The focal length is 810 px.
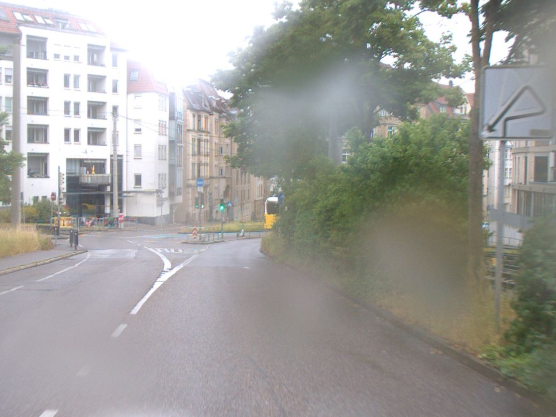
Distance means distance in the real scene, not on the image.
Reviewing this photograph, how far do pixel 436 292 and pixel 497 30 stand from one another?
3746mm

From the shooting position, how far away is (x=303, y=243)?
28314 mm

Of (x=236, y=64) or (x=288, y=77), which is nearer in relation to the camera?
(x=288, y=77)

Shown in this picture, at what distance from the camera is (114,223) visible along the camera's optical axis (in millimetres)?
73558

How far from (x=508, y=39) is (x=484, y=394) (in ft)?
21.7

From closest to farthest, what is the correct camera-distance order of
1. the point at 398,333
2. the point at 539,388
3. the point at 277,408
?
the point at 277,408
the point at 539,388
the point at 398,333

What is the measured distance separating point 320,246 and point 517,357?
1547 cm

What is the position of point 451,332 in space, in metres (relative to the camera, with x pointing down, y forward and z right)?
(1.55, 10.74, 2.26)

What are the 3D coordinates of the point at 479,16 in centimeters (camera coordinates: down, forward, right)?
(-265, 1193, 290)

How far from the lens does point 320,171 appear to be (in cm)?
2555

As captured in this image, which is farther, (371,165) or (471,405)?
(371,165)

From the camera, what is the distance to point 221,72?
31362mm

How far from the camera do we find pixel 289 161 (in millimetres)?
41634

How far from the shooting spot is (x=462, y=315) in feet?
35.5

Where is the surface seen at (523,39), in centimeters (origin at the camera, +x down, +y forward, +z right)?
(-245, 1261, 372)

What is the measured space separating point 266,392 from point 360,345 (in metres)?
3.41

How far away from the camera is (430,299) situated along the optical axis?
1195cm

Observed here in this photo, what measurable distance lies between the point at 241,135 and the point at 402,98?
773 inches

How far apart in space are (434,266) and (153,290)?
7.35 m

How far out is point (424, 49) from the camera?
20595 mm

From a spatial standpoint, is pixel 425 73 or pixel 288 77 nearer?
pixel 288 77

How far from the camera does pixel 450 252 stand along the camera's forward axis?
14418 mm

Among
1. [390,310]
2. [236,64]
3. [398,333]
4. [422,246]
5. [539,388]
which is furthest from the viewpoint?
[236,64]
